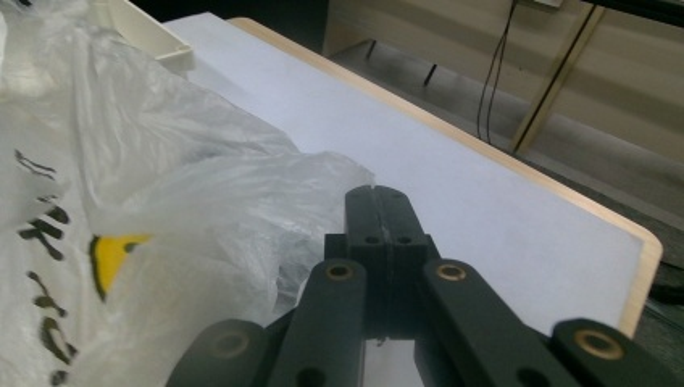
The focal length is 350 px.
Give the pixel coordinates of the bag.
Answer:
(121, 162)

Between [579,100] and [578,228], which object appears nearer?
[578,228]

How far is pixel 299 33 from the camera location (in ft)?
4.484

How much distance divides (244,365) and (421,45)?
5.410 ft

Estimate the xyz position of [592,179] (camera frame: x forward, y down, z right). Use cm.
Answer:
(146.4, -6.2, 106.3)

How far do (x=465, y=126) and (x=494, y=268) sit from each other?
1385 millimetres

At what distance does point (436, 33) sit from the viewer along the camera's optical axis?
56.65 inches

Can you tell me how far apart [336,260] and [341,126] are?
1.258 ft

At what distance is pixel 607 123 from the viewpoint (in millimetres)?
1237

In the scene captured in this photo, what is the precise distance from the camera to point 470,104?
169.7 centimetres

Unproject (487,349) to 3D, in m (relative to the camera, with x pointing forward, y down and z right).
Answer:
(0.051, 0.023, 0.022)

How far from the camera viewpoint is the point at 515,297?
292 mm

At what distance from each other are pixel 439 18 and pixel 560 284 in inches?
53.63

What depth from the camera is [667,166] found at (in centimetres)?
153.0

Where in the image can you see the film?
[242,200]

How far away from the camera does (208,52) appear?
0.565m

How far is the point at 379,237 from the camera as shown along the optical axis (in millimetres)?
86

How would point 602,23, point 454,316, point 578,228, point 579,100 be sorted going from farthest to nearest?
1. point 579,100
2. point 602,23
3. point 578,228
4. point 454,316

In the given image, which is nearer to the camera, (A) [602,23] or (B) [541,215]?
(B) [541,215]
